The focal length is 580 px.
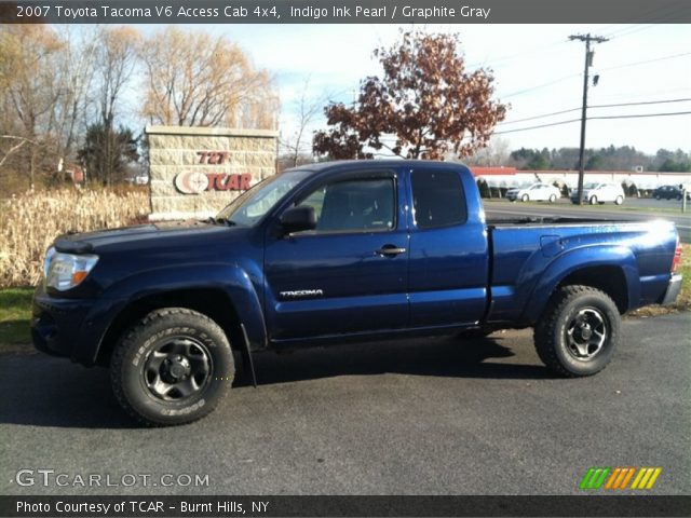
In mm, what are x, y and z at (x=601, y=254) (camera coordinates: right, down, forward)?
(2348, -44, 5270)

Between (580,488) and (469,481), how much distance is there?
634 mm

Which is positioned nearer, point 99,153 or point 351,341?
point 351,341

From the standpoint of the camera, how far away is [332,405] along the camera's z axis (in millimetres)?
4531

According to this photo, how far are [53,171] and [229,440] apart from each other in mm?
27798

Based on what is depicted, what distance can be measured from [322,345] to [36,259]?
268 inches

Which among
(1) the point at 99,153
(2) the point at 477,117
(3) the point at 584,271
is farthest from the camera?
(1) the point at 99,153

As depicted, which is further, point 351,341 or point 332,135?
point 332,135

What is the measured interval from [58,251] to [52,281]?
8.5 inches

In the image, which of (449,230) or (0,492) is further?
(449,230)

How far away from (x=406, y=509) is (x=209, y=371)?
6.01 ft

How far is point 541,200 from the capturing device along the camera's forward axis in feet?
163

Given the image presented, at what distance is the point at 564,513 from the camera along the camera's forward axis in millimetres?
3080

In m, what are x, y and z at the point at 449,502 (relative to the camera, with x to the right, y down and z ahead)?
(0.57, 1.33, 3.15)

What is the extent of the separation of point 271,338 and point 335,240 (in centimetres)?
91

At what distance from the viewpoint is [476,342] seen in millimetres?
6457

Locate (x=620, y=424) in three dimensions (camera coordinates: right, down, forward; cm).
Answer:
(201, 121, 420)

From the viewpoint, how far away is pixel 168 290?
411 centimetres

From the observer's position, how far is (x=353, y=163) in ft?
16.0

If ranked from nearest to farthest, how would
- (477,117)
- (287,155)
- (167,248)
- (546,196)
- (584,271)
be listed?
(167,248)
(584,271)
(477,117)
(287,155)
(546,196)

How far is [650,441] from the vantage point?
12.9 feet

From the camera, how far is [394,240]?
465 centimetres

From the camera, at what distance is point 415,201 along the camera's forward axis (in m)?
4.84
